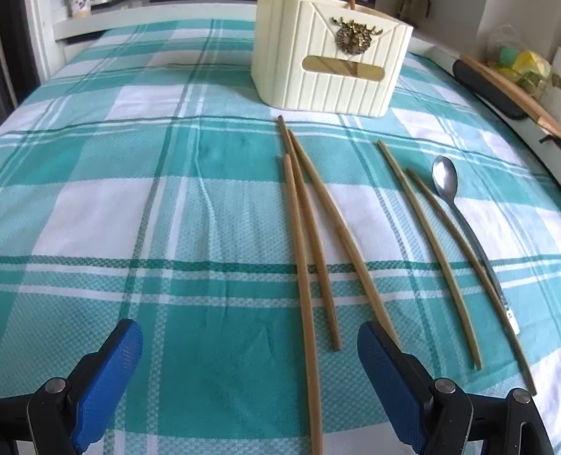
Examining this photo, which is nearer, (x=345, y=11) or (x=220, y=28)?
(x=345, y=11)

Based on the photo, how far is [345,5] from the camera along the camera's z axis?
32.6 cm

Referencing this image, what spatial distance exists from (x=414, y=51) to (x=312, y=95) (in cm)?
62.8

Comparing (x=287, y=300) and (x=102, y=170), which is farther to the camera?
(x=102, y=170)

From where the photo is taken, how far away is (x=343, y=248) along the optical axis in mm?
196

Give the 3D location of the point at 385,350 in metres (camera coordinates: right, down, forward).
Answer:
(0.037, 0.041, 0.092)

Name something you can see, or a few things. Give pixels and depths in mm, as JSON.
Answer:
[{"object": "checked tablecloth", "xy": [55, 211], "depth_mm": 178}]

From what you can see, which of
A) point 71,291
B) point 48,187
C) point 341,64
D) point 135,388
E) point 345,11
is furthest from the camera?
point 341,64

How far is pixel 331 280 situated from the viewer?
17.8 centimetres

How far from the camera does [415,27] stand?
967 millimetres

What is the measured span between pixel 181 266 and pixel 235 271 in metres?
0.032

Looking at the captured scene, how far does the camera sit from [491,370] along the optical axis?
148 mm

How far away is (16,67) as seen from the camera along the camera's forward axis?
1.540 feet

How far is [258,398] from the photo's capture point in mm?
126

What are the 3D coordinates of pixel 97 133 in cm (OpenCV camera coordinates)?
(-17.6, -9.5, 24.6)

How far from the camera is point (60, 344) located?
0.120 m

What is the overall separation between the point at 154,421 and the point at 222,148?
21.2 centimetres

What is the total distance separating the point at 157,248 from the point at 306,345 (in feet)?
0.343
